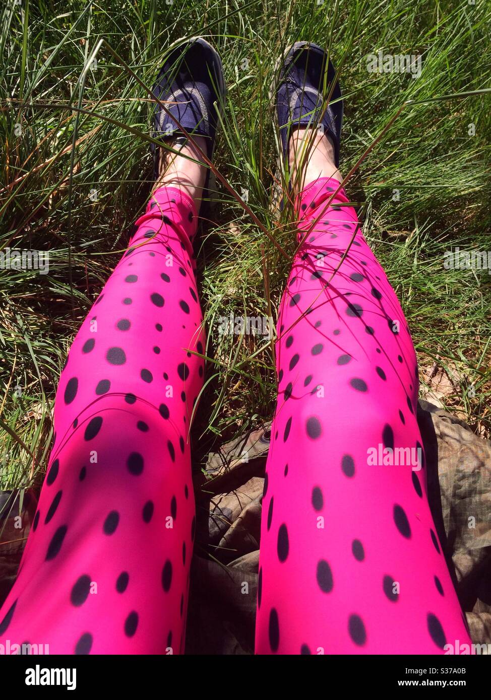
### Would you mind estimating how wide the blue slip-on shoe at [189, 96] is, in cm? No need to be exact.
9 centimeters

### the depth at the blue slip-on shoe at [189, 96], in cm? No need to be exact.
66 centimeters

